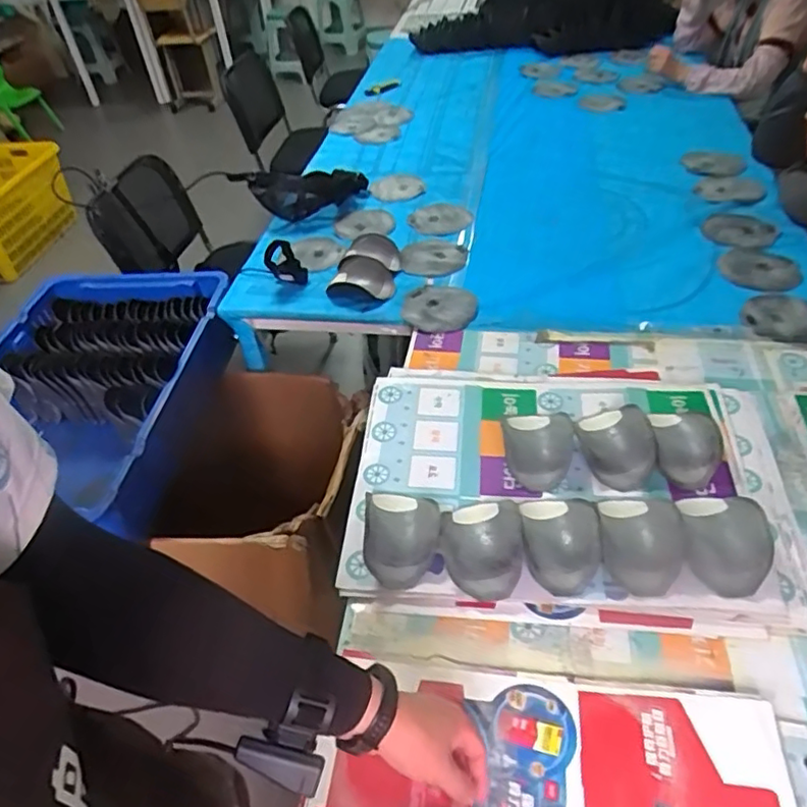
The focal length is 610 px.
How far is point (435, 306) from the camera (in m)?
1.172
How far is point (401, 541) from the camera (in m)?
0.786
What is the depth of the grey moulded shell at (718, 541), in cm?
76.6
